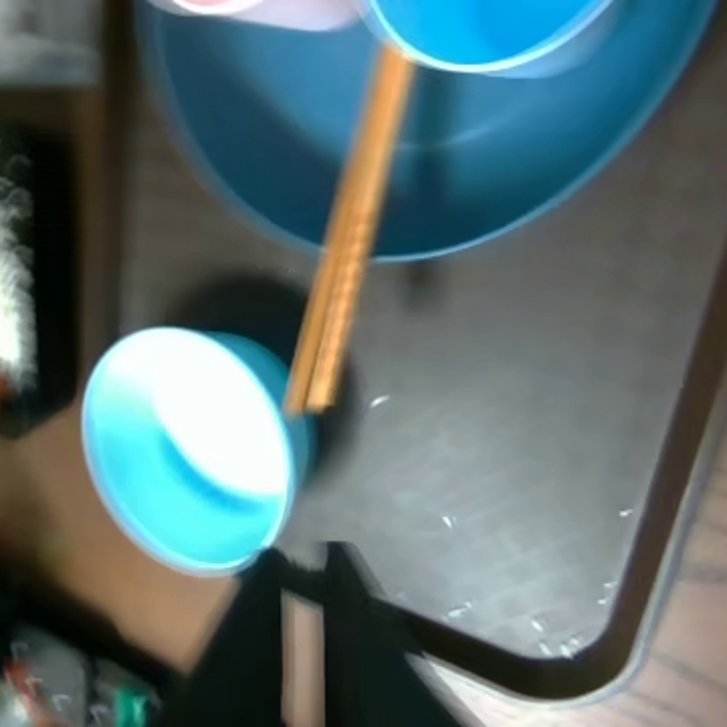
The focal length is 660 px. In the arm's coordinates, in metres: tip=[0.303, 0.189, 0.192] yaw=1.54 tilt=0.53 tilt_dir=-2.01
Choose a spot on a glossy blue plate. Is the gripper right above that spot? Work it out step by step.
Glossy blue plate: at (507, 140)
Where the gripper would land: (526, 351)
Error right in the image ≈ -0.013 m
Error up in the image ≈ 0.083 m
Image right, in the arm's axes = (cos(yaw), sin(yaw)) = (cos(1.54), sin(1.54)) = (0.031, 1.000)
Image up, in the arm's axes = (-sin(yaw), cos(yaw)) = (-1.000, 0.031)
Move = error right * image right + error up * image up = -0.013 * (0.031, 1.000) + 0.083 * (-1.000, 0.031) = (-0.083, -0.010) m
New position = tip + move = (0.303, 0.189) + (-0.083, -0.010) = (0.220, 0.179) m
Length of the move = sqrt((-0.083)^2 + (-0.010)^2) = 0.084 m
Lined up (within 0.02 m)? 0.084 >= 0.02, so no
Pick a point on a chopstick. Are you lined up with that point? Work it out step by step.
Chopstick: at (360, 194)
Where the gripper would land: (526, 351)
Error right in the image ≈ -0.054 m
Error up in the image ≈ 0.061 m
Image right, in the arm's axes = (cos(yaw), sin(yaw)) = (cos(1.54), sin(1.54)) = (0.031, 1.000)
Image up, in the arm's axes = (-sin(yaw), cos(yaw)) = (-1.000, 0.031)
Move = error right * image right + error up * image up = -0.054 * (0.031, 1.000) + 0.061 * (-1.000, 0.031) = (-0.063, -0.052) m
New position = tip + move = (0.303, 0.189) + (-0.063, -0.052) = (0.240, 0.137) m
Length of the move = sqrt((-0.063)^2 + (-0.052)^2) = 0.082 m
Lined up (within 0.02 m)? 0.082 >= 0.02, so no
